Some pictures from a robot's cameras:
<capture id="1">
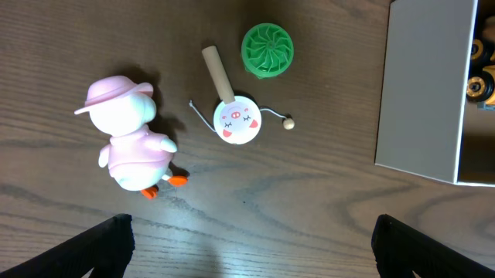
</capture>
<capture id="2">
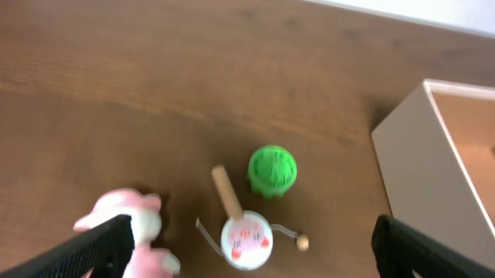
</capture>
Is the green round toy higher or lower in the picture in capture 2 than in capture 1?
Lower.
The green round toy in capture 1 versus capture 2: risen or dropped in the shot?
Risen.
